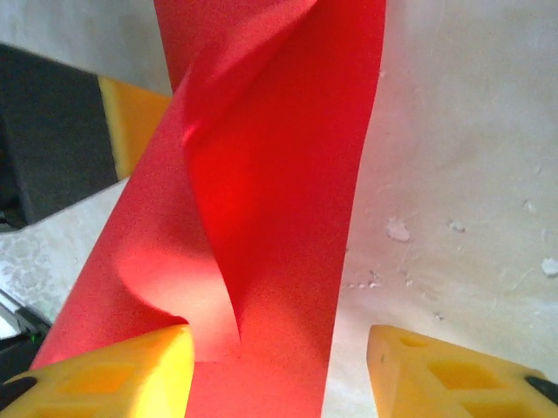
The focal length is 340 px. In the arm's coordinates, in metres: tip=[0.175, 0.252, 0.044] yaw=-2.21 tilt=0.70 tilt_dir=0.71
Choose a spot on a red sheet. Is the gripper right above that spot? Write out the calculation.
Red sheet: at (223, 239)
Spot straight below the gripper: (329, 302)
Offset right in the picture ≈ -0.039 m
Offset up in the picture ≈ 0.016 m
Picture right, in the arm's axes = (cos(yaw), sin(yaw)) = (cos(-2.21), sin(-2.21)) = (-0.597, -0.803)
Picture up, in the arm's axes = (-sin(yaw), cos(yaw)) = (0.803, -0.597)
Move = offset right · picture right + offset up · picture up = -0.039 · (-0.597, -0.803) + 0.016 · (0.803, -0.597) = (0.036, 0.022) m
Target = tip + move = (0.175, 0.252) + (0.036, 0.022) = (0.211, 0.274) m
Distance to move = √(0.036² + 0.022²) = 0.042 m
Lined up (within 0.02 m)? 0.042 ≥ 0.02, so no
